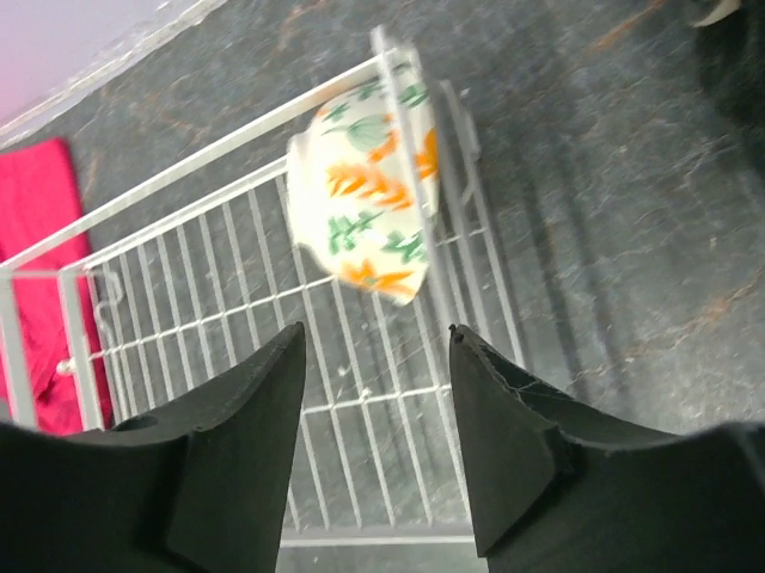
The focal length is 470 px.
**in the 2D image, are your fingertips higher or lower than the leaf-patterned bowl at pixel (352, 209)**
Lower

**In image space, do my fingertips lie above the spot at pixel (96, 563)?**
Yes

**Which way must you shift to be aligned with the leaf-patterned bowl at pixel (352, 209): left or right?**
Left

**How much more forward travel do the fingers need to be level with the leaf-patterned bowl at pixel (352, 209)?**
0.070 m

